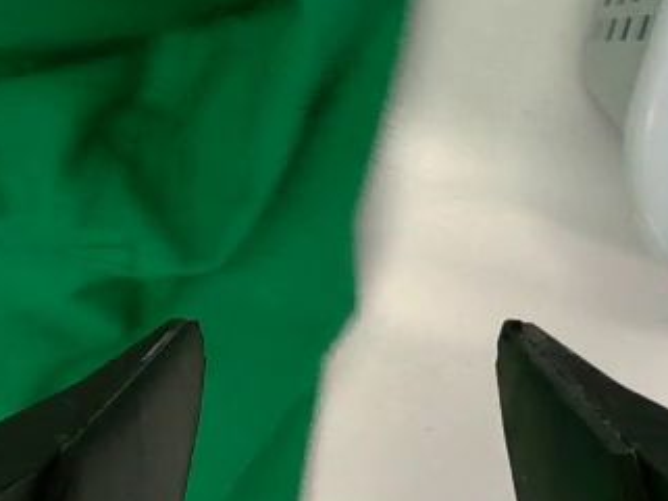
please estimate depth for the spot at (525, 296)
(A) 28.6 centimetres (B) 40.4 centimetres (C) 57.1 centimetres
(A) 28.6 centimetres

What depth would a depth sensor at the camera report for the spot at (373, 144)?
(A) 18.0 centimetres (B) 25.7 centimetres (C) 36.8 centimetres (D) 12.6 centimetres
(B) 25.7 centimetres

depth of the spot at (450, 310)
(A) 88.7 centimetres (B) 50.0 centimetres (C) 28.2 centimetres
(C) 28.2 centimetres

